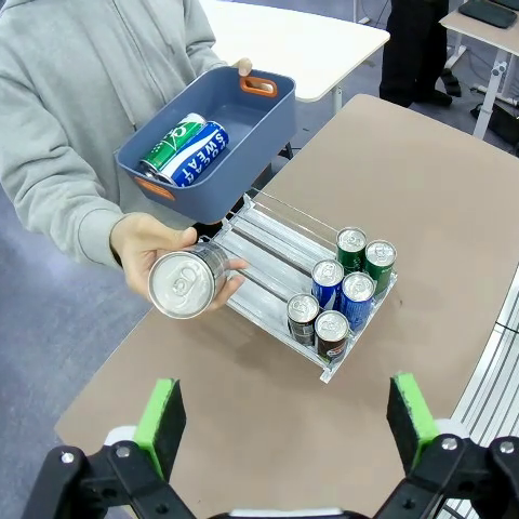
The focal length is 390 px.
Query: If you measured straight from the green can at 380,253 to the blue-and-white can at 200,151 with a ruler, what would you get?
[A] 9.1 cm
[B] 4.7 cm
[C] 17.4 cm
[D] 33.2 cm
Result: [D]
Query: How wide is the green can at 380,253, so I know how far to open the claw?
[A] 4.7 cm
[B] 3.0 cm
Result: [A]
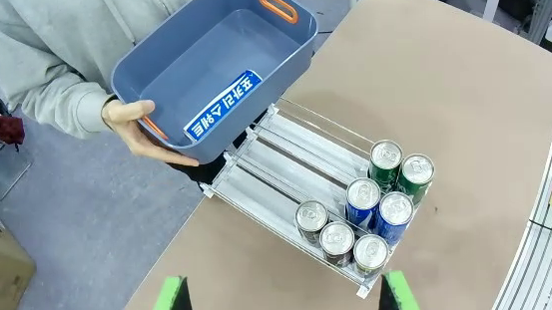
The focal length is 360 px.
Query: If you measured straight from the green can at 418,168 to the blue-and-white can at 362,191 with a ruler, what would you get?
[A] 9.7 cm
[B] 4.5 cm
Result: [A]
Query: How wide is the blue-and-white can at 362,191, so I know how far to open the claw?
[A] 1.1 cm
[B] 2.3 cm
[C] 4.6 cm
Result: [C]
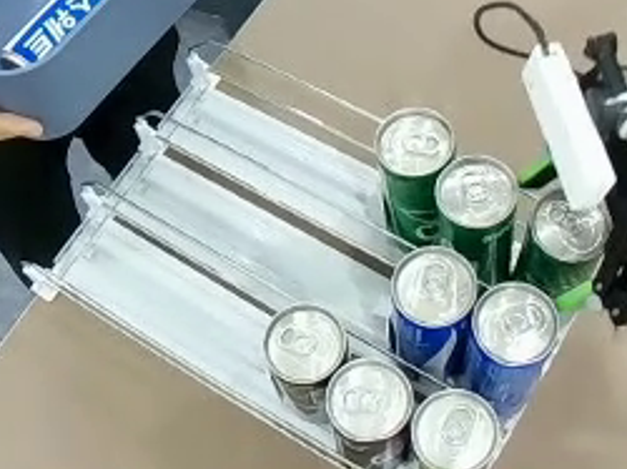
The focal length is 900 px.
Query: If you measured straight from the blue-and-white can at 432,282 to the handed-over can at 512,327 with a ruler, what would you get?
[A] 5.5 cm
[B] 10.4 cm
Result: [A]
